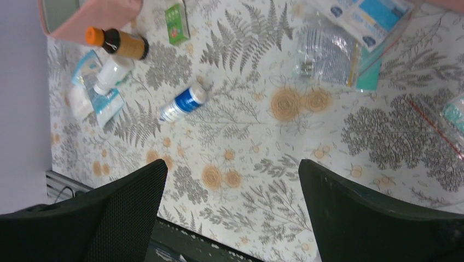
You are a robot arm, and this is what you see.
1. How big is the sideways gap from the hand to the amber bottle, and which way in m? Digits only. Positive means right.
-0.189
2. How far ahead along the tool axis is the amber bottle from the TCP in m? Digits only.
0.304
